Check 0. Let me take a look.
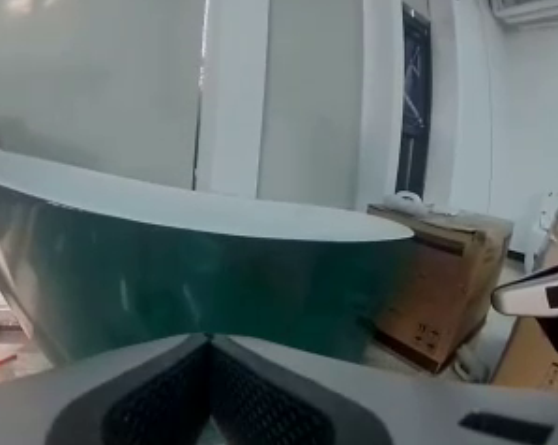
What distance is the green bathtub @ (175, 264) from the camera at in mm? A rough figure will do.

327 mm

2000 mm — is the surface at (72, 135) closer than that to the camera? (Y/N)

Y

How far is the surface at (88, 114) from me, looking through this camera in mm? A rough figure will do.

891 mm

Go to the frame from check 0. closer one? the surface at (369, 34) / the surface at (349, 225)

The surface at (349, 225)

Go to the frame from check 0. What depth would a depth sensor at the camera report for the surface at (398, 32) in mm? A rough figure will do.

1499 mm

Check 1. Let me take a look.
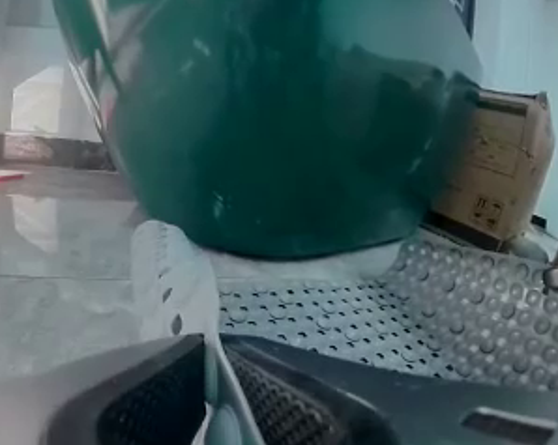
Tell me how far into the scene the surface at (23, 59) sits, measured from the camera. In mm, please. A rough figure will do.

525 mm

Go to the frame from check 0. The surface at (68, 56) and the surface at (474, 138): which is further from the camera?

The surface at (474, 138)

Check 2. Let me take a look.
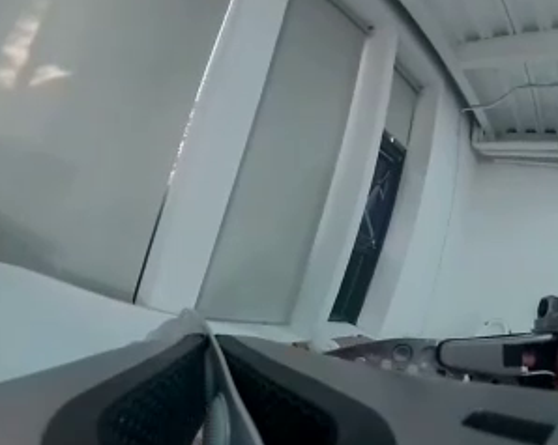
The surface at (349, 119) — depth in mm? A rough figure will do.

1903 mm

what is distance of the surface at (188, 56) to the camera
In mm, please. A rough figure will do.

1118 mm

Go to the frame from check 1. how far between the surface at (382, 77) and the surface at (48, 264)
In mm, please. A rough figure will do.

571 mm

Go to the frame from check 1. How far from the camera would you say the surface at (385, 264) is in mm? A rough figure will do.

621 mm

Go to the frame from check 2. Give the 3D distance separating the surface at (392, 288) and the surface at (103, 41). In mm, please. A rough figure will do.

2582 mm

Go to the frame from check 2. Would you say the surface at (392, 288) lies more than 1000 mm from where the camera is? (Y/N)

Y

